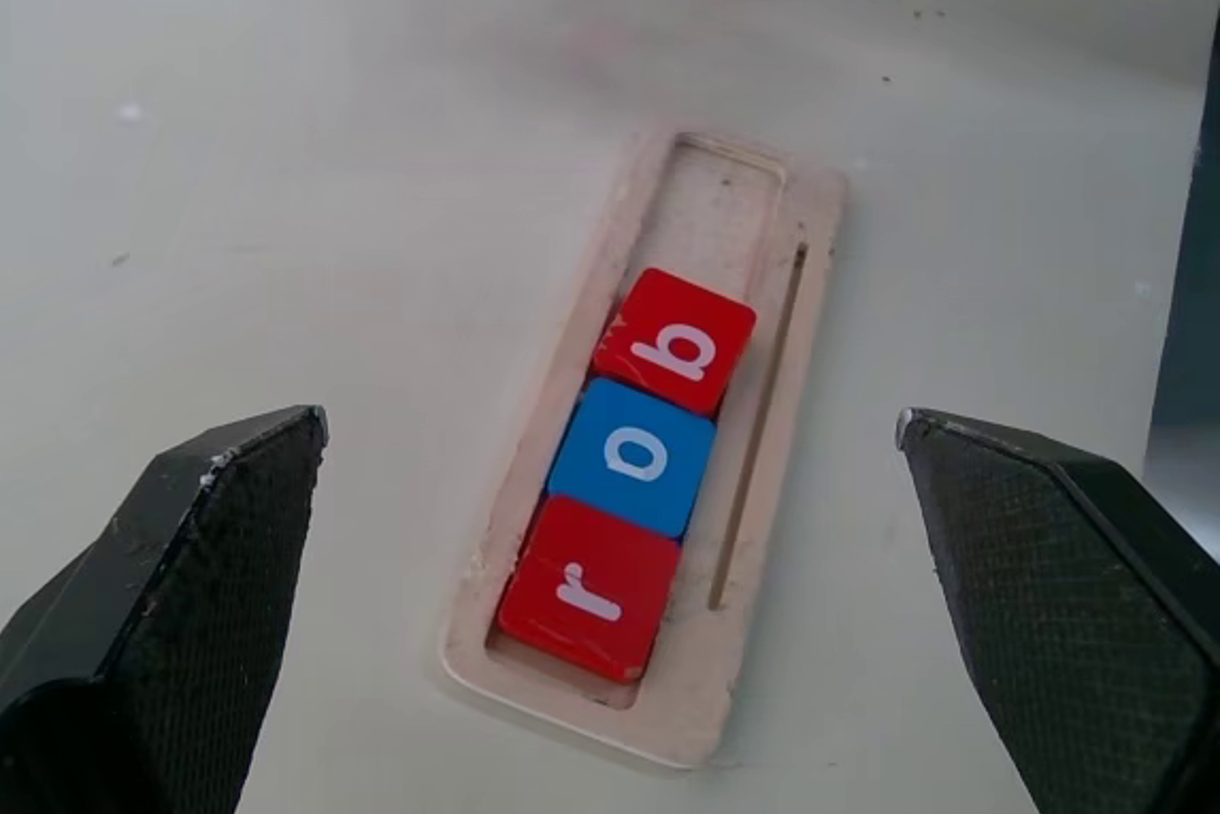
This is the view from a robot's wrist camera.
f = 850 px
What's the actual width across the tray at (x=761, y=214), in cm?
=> 6 centimeters.
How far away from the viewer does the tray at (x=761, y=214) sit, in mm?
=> 233 millimeters.
